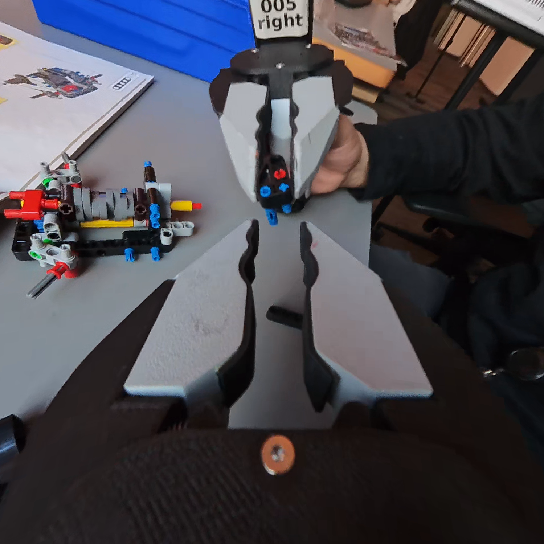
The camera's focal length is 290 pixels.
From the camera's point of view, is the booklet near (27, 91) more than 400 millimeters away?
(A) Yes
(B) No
(B)

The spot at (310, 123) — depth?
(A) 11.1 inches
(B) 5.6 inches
(B)

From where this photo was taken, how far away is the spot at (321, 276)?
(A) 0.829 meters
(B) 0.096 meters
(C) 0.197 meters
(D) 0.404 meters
(B)

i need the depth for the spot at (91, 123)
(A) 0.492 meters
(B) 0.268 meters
(B)

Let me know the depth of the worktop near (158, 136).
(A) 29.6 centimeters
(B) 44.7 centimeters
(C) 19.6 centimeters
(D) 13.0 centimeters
(A)

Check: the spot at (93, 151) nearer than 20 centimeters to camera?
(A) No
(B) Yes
(A)

